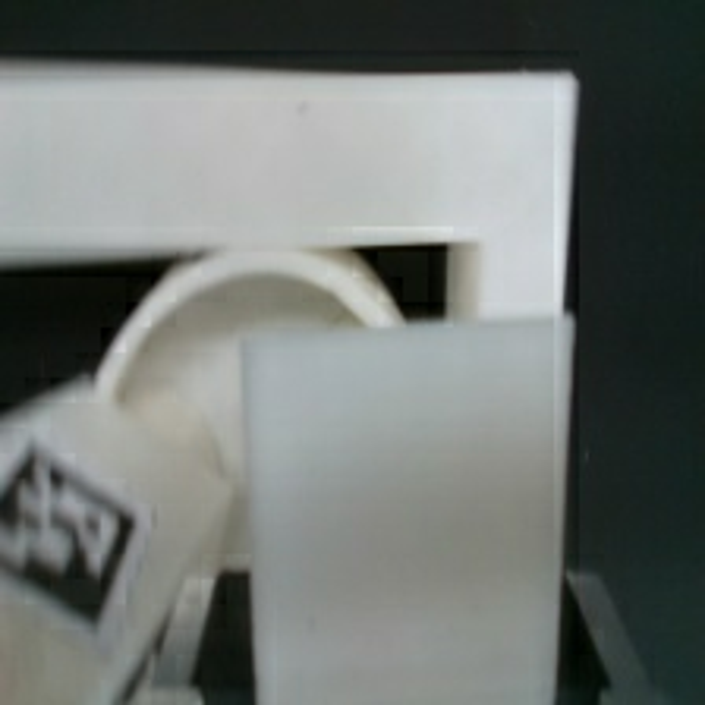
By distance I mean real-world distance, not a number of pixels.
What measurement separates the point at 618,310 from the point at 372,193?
0.283ft

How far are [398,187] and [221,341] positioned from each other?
0.056m

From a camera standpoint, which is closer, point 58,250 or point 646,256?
point 58,250

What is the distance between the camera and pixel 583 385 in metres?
0.154

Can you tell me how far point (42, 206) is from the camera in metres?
0.104

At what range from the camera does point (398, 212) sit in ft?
0.365

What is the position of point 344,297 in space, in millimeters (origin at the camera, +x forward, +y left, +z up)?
(117, 3, 7)

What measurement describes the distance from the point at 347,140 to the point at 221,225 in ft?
0.096

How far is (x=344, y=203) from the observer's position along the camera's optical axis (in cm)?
11.0

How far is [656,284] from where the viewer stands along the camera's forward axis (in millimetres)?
150

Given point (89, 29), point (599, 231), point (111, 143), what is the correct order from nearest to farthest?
point (111, 143)
point (89, 29)
point (599, 231)

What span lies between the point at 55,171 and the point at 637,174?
0.149 m

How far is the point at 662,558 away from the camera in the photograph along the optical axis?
0.545 ft

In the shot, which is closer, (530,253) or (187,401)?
(530,253)

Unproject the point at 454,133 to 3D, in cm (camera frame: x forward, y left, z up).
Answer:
(11.0, -2.1, 2.6)

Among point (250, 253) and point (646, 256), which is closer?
point (250, 253)

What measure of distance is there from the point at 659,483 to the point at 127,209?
0.162m

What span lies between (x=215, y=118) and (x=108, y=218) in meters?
0.026

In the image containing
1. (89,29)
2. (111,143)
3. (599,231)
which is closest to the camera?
(111,143)

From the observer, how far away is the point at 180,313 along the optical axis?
131 millimetres

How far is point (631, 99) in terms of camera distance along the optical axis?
0.140 metres

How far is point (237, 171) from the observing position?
0.106 metres

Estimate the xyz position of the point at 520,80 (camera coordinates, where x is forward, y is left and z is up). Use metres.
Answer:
(0.110, -0.036, 0.033)
